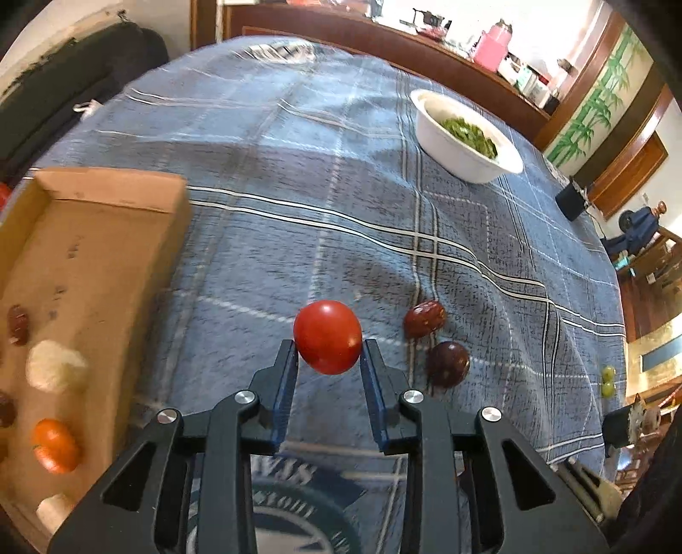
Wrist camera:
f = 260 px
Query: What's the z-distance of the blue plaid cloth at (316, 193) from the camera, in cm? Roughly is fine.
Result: 20 centimetres.
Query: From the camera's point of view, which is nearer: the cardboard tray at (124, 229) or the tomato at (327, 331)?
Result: The tomato.
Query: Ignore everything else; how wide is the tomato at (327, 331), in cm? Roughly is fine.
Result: 3 centimetres.
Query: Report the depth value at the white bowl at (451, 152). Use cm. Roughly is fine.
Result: 22 centimetres.
